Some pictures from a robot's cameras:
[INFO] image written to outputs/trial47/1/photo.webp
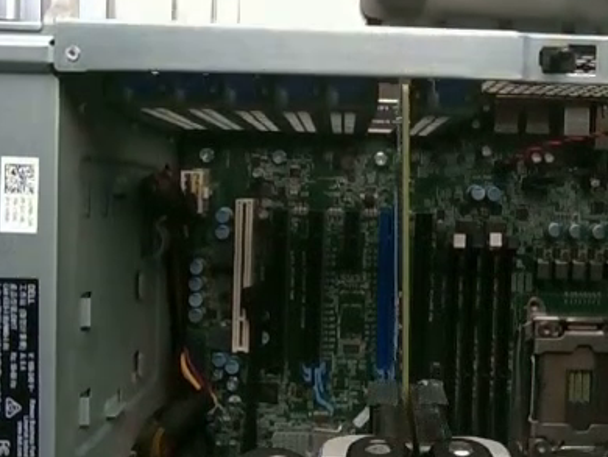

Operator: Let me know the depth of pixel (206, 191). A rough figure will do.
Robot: That's 34 cm.
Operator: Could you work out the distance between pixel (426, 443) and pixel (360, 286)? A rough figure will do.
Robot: Close to 24 cm.
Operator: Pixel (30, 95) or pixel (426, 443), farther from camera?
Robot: That would be pixel (30, 95).
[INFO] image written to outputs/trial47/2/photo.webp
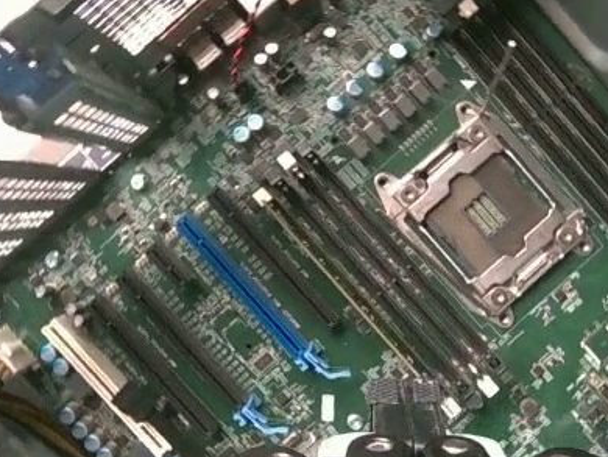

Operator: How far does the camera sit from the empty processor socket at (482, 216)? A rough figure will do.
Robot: The depth is 31 cm.
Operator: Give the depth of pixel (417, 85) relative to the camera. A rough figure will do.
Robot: About 30 cm.
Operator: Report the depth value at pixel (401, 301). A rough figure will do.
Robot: Somewhere near 31 cm.
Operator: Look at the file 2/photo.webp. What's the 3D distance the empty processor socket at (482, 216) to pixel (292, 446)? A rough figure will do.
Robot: It comes to 15 cm.
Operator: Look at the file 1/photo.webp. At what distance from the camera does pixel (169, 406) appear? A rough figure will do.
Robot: Somewhere near 31 cm.
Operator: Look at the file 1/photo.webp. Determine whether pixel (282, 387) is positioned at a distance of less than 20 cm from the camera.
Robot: no
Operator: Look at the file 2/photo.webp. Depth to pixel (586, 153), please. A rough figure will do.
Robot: About 30 cm.
